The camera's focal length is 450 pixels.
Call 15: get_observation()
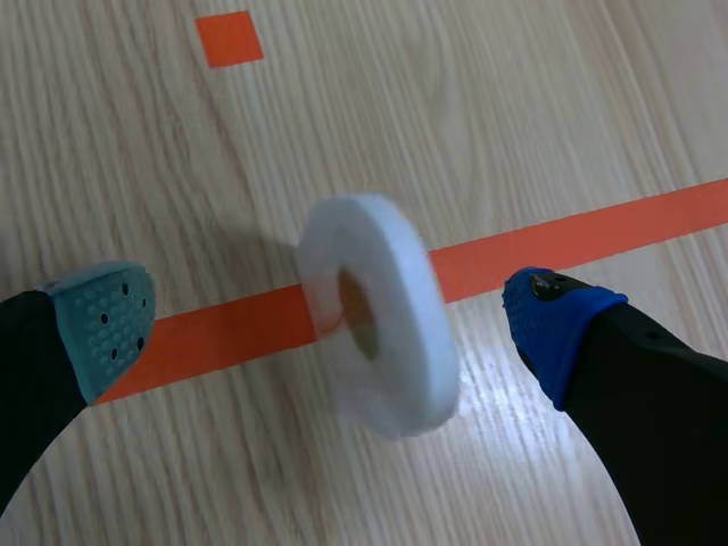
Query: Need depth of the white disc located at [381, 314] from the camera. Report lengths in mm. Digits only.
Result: 83
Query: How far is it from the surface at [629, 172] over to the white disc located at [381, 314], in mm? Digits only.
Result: 167
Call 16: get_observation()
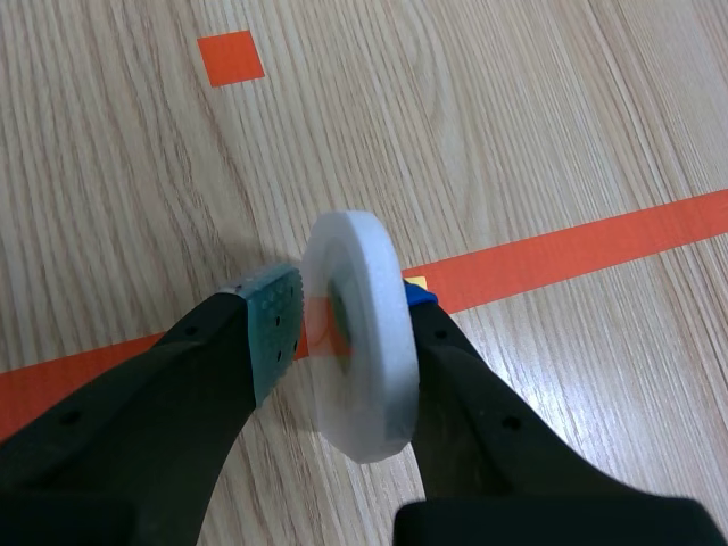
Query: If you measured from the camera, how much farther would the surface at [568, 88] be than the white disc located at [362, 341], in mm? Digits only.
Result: 121
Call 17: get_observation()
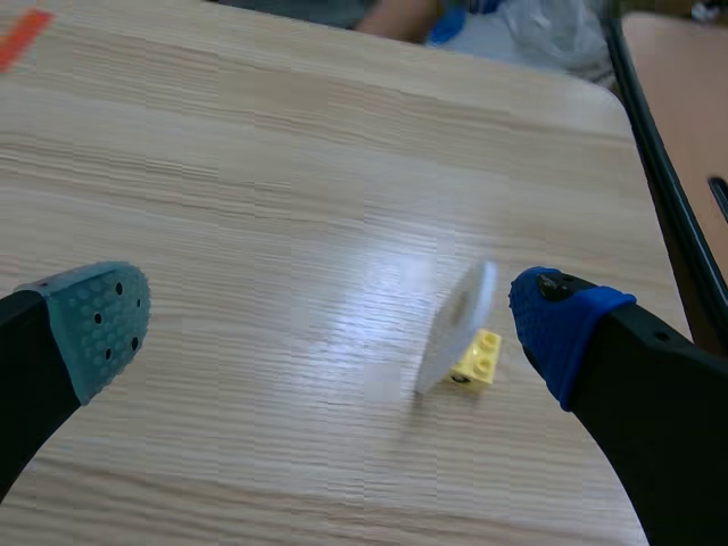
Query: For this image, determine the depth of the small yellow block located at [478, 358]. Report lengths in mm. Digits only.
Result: 260
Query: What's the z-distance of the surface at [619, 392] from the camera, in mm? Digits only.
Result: 79
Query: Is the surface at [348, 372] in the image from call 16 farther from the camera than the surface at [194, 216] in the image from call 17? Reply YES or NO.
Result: NO
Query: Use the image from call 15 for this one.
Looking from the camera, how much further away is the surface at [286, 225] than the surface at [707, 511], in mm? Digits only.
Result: 92
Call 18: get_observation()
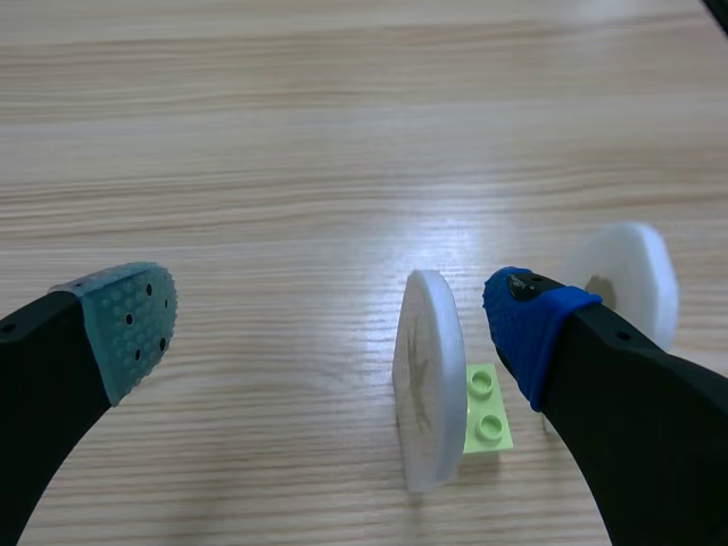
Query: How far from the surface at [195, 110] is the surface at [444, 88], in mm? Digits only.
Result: 157
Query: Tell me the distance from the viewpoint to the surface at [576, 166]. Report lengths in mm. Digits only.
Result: 252
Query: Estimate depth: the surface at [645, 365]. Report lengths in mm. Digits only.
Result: 70
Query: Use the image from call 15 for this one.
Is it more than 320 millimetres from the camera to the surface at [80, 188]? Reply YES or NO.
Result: NO
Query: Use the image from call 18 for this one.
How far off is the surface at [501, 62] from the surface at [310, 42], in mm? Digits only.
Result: 131
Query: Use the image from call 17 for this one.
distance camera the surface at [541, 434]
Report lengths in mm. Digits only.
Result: 268
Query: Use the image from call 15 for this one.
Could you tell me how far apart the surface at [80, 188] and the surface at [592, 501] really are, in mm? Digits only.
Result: 212
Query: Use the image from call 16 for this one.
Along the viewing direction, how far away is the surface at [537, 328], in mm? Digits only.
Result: 174
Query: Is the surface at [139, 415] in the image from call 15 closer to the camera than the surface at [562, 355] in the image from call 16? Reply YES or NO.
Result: YES
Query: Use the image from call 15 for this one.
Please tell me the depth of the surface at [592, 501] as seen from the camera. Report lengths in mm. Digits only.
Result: 166
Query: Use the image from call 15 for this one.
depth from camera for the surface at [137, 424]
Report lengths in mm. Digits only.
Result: 133
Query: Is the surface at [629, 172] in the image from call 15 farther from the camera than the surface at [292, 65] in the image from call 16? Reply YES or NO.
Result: YES
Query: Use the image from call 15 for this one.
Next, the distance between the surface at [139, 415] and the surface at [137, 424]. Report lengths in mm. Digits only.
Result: 3
